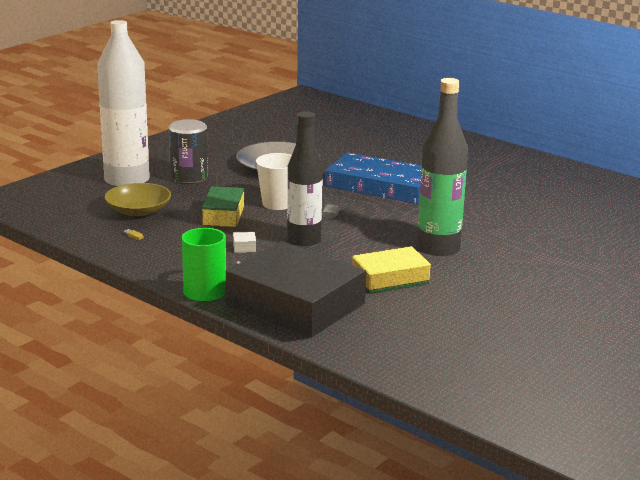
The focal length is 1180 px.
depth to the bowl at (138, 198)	2.21 metres
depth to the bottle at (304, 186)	2.01 metres
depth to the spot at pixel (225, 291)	1.89 metres
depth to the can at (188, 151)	2.27 metres
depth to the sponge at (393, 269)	1.90 metres
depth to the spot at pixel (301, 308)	1.76 metres
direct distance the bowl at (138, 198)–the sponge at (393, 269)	0.57 metres
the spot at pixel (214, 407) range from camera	3.12 metres
